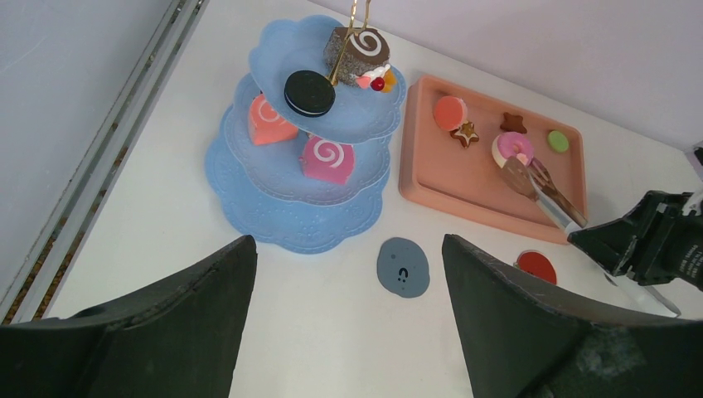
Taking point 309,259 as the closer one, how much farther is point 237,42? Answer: About 80 millimeters
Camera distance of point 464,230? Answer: About 575 millimeters
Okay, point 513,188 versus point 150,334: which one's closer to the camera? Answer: Point 150,334
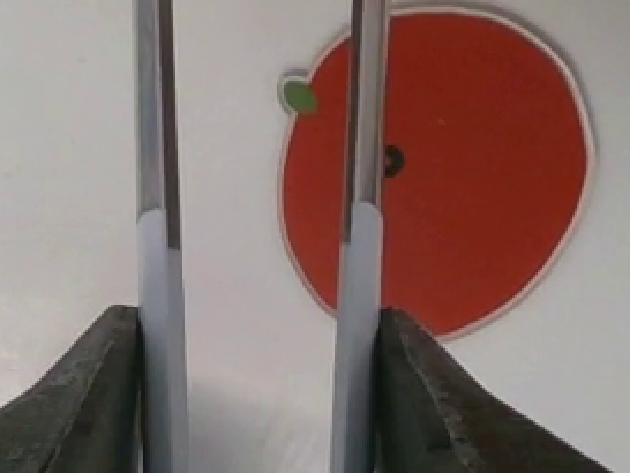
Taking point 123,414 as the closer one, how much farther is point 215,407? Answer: About 167 millimeters
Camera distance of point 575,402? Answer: About 277 millimeters
